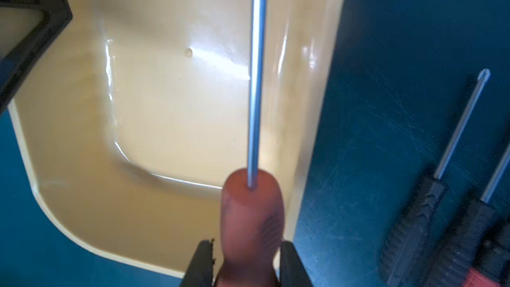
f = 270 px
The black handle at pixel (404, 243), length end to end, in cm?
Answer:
about 7.4 cm
